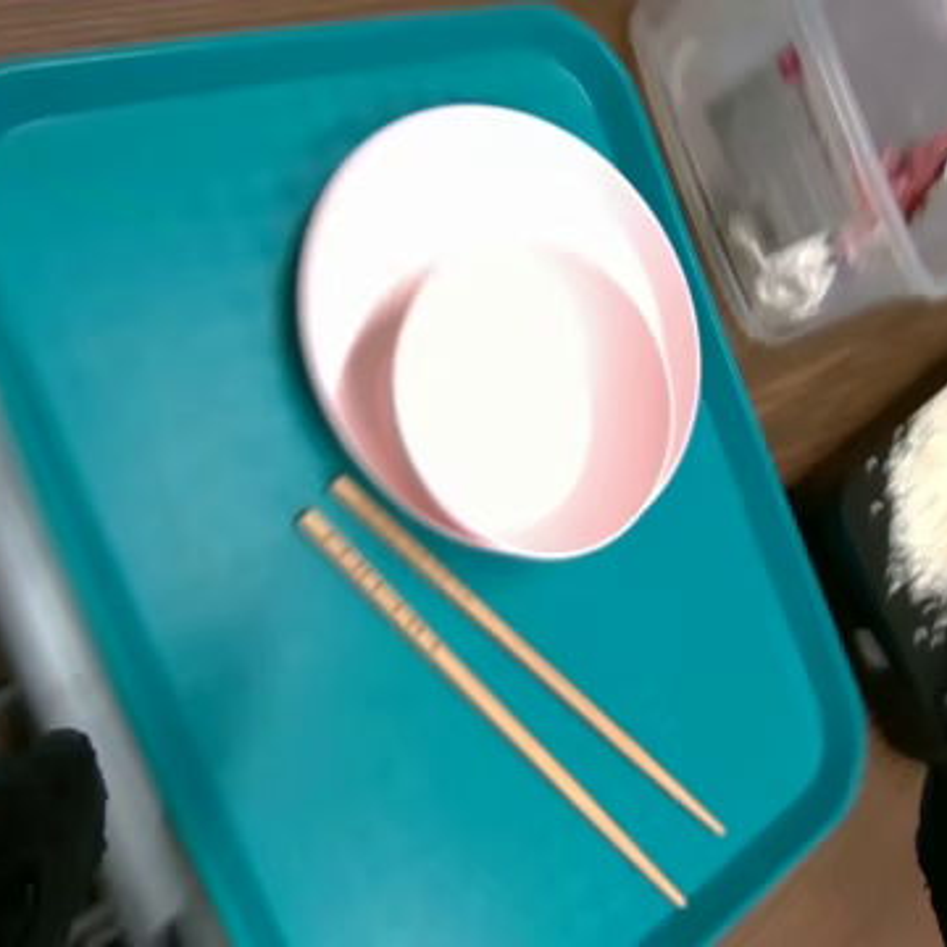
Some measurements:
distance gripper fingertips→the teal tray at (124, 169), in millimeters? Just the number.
280
